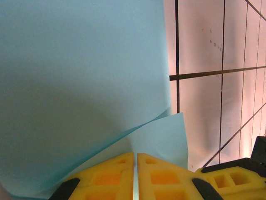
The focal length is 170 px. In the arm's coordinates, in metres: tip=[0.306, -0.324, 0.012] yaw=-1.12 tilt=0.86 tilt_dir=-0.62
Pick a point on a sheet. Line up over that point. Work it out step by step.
Sheet: at (83, 83)
Going straight down, the gripper lands at: (128, 157)
Gap right in the image: about -0.028 m
Gap up in the image: about 0.043 m
Image right, in the arm's axes = (cos(yaw), sin(yaw)) = (cos(-1.12), sin(-1.12)) = (0.436, -0.900)
Image up, in the arm's axes = (-sin(yaw), cos(yaw)) = (0.900, 0.436)
Move = gap right * image right + gap up * image up = -0.028 * (0.436, -0.900) + 0.043 * (0.900, 0.436) = (0.026, 0.044) m
Goal = tip + move = (0.306, -0.324) + (0.026, 0.044) = (0.332, -0.280) m
Distance to move = sqrt(0.026^2 + 0.044^2) = 0.051 m
Lined up before moving (within 0.02 m)? 0.051 >= 0.02, so no
